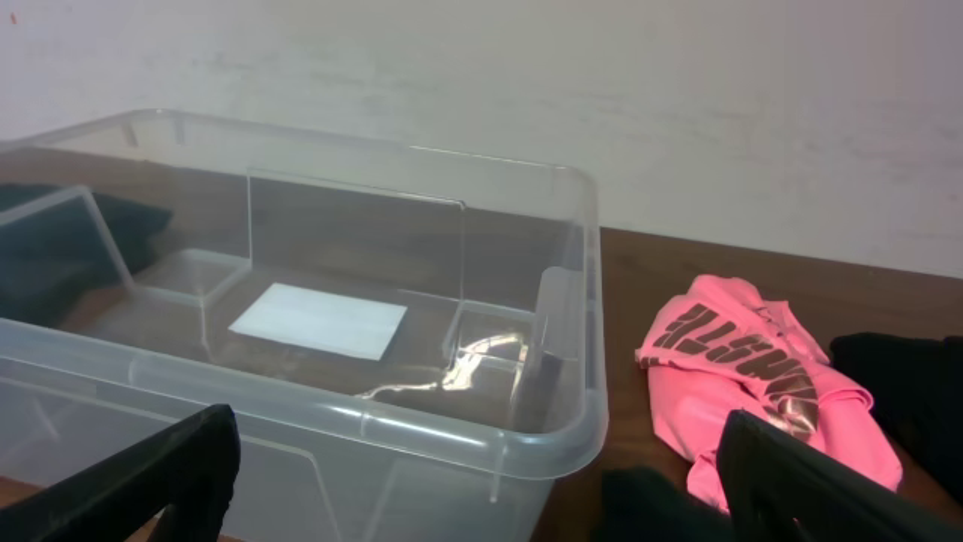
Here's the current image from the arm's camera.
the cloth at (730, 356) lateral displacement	17.3 cm to the right
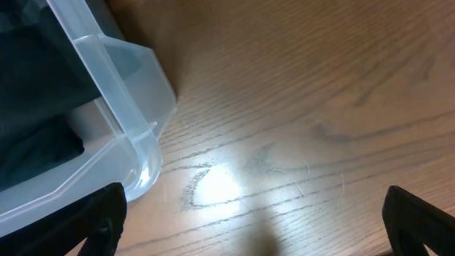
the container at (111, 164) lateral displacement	15.8 cm to the left
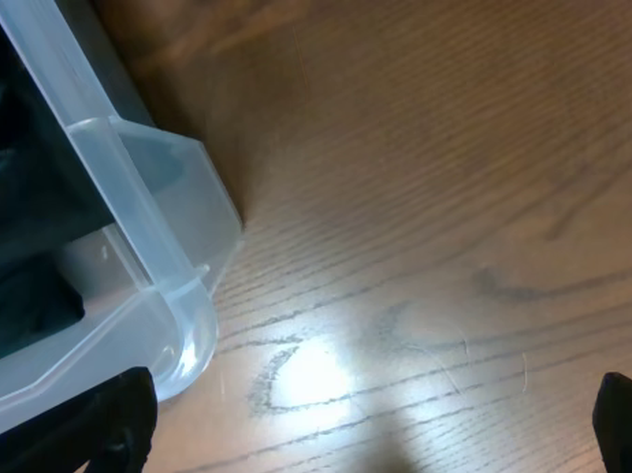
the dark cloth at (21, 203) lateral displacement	15.9 cm to the left
